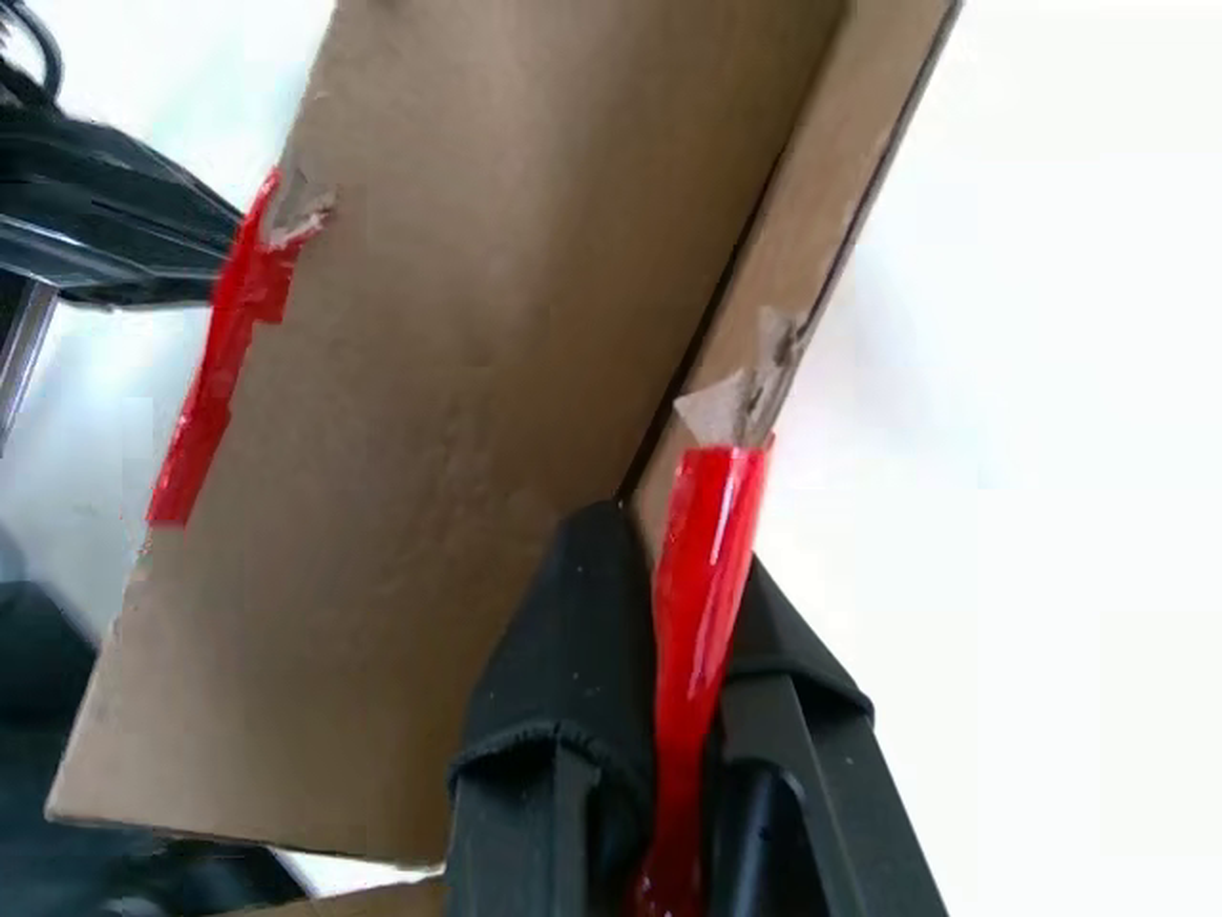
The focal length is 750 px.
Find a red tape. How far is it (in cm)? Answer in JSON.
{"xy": [256, 276], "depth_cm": 7.5}
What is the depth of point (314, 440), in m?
0.08
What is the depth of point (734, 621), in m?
0.06
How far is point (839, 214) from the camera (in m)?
0.06
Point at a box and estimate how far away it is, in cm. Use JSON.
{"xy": [587, 191], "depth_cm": 10.4}
